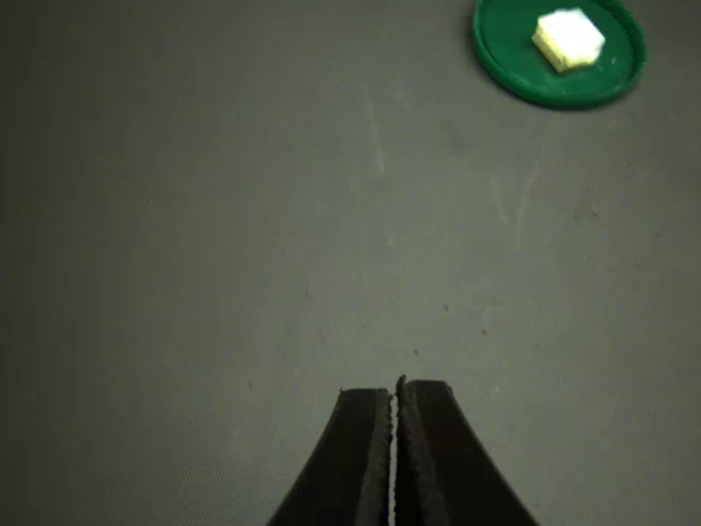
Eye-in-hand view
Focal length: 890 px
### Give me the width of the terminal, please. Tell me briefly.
About 2.9 cm across.

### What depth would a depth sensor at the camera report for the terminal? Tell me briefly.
Somewhere near 42.6 cm.

